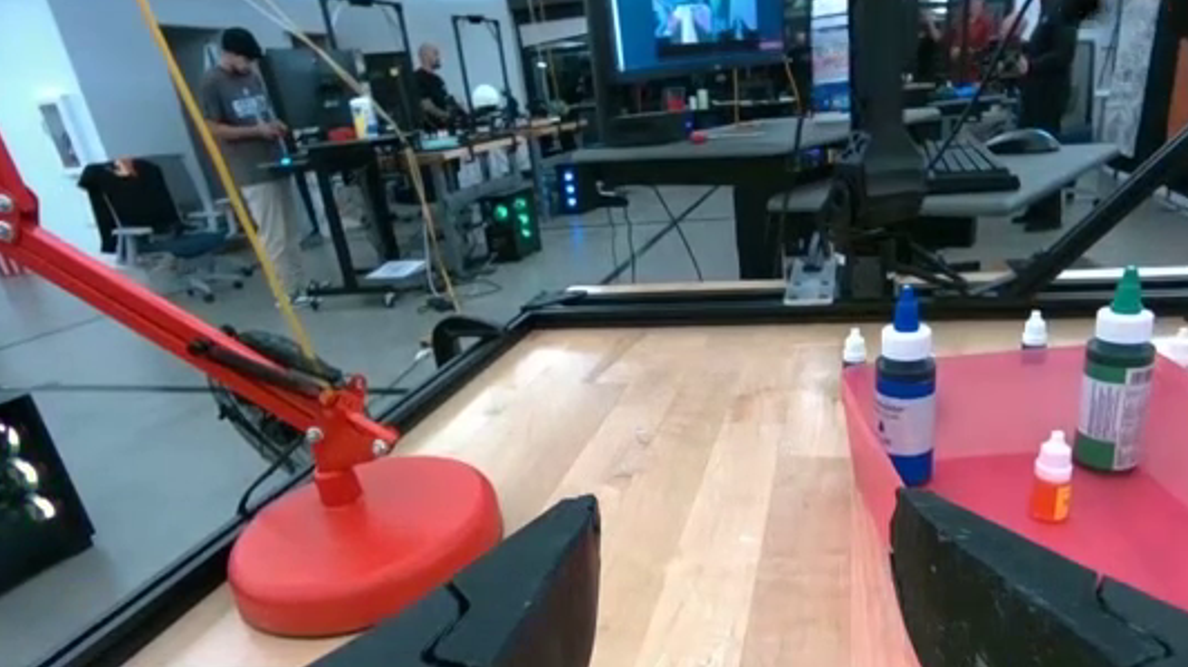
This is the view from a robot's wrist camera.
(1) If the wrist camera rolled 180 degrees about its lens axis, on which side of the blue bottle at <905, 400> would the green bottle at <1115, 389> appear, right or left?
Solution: left
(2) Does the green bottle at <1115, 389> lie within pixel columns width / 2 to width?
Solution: yes
